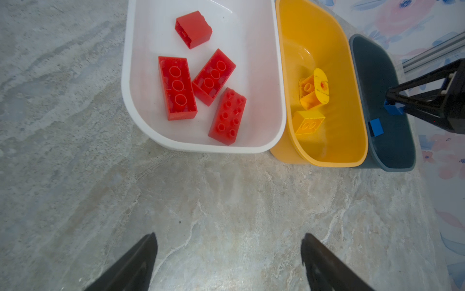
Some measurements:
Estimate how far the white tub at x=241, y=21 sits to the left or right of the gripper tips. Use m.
right 0.024 m
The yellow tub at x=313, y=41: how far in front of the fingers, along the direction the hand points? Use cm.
30.2 cm
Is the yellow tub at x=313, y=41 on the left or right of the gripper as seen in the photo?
right
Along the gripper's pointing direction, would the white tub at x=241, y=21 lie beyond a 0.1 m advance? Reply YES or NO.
YES
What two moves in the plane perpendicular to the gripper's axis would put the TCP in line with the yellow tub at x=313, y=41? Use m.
right 0.168 m and up 0.120 m
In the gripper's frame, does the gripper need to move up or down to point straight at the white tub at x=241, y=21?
up
